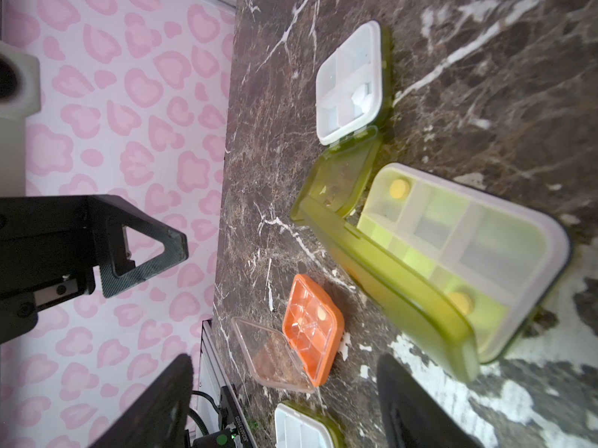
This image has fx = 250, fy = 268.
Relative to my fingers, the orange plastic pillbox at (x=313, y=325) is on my right.
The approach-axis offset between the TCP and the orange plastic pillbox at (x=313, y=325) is 3.8in.
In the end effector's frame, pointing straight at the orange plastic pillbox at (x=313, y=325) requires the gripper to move down.
